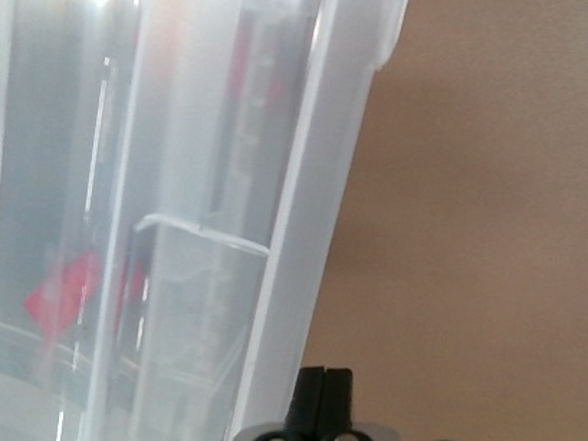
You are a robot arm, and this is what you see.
What is the depth value of the point at <79, 398>?
Options: 3.7 inches | 10.7 inches | 18.2 inches | 6.3 inches
10.7 inches
What depth does the camera see the point at <98, 345> at?
Options: 5.0 inches | 10.5 inches
10.5 inches
What's the range from the camera to the point at <577, 388>?
Options: 51.2 inches | 24.9 inches | 12.1 inches | 5.9 inches
12.1 inches
Estimate, in the real 3D scene, the distance from the point at <104, 114> to the point at <79, 398>.
Options: 5.2 inches | 11.5 inches | 7.7 inches | 17.2 inches
5.2 inches
Find the distance between the point at <378, 331> and the camera.
Options: 13.2 inches | 22.4 inches
13.2 inches
